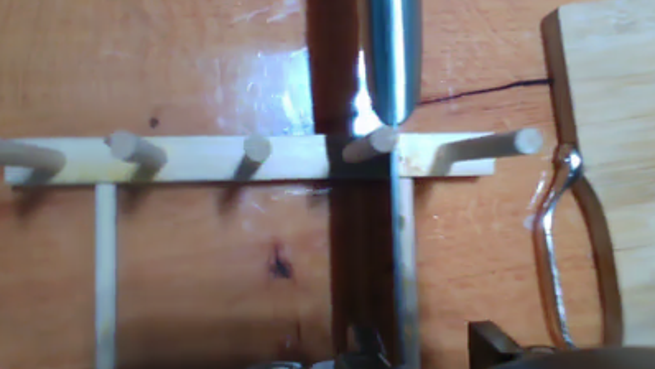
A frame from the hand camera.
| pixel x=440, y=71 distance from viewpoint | 349mm |
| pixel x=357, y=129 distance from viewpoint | 345mm |
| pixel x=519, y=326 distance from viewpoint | 348mm |
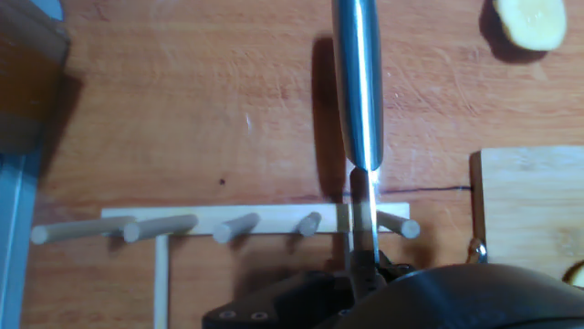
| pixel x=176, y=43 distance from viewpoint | 318mm |
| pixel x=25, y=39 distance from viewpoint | 273mm |
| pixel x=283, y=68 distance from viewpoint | 311mm |
